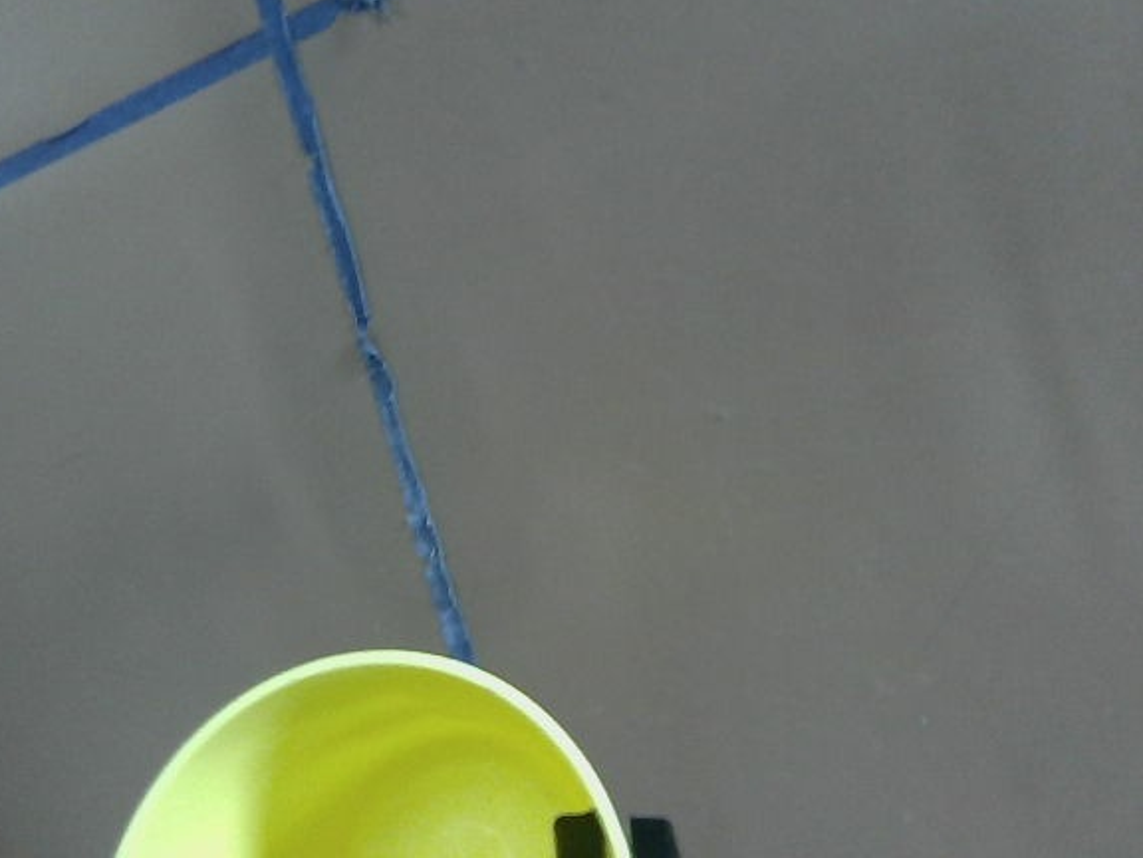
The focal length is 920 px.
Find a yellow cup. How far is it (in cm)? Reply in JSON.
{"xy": [381, 753], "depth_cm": 19.6}
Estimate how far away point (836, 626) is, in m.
0.277
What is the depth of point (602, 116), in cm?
28.3
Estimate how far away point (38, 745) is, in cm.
38.2
